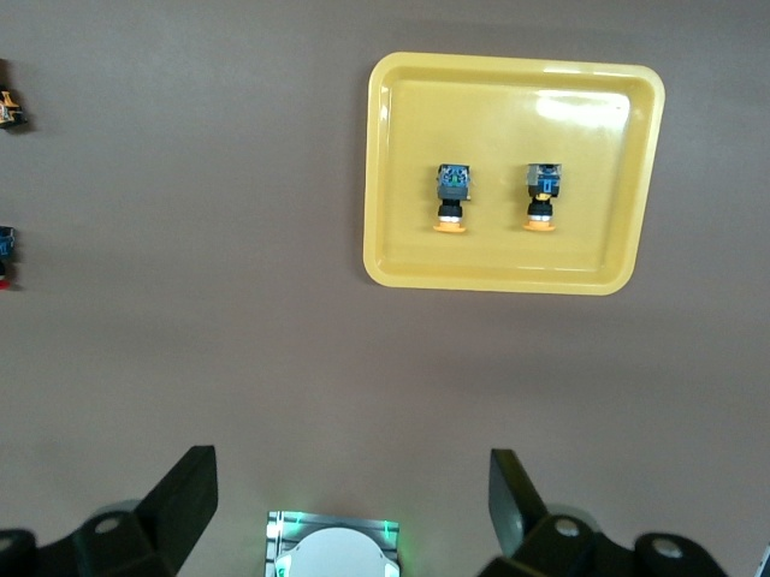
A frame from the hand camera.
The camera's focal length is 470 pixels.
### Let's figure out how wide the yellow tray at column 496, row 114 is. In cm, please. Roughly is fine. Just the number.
33

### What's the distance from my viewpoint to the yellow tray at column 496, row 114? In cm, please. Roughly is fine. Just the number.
55

